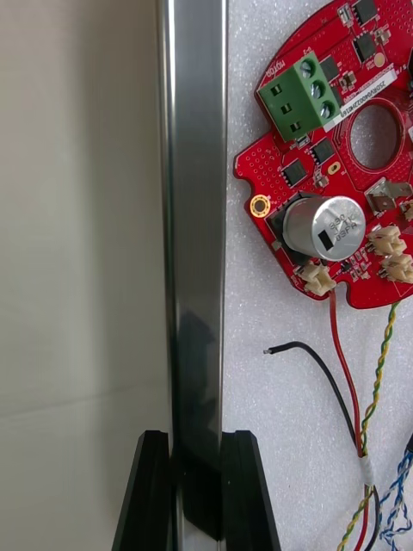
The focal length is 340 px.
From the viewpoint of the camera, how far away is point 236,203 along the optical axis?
12.4 centimetres

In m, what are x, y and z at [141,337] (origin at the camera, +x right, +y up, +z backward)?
(-0.022, -0.023, -0.129)

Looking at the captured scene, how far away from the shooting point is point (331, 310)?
152 mm

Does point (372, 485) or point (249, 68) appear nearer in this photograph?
point (249, 68)

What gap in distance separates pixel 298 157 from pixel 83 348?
105mm

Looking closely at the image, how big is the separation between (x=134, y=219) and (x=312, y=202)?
0.063m

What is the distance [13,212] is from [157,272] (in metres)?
0.050

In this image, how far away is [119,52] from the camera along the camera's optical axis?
0.099 metres

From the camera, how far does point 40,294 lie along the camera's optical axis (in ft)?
0.372

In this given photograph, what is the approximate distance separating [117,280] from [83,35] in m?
0.074

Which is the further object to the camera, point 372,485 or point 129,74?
point 372,485

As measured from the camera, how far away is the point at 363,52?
11.9 centimetres

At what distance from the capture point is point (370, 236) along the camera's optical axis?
0.140 metres

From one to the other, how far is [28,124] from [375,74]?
12.1cm

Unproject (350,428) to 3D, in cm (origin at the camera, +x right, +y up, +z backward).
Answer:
(8.1, -8.2, -18.0)

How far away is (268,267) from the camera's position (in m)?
0.136

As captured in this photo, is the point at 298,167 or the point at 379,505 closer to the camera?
the point at 298,167

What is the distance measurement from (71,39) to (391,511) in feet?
0.960

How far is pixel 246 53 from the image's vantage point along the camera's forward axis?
110 millimetres

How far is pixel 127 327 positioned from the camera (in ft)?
0.413

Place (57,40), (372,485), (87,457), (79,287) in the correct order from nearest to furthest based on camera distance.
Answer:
(57,40), (79,287), (87,457), (372,485)

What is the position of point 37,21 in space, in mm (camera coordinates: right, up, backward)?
(-44, 69, -91)

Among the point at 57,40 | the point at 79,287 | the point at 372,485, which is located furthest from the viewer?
the point at 372,485
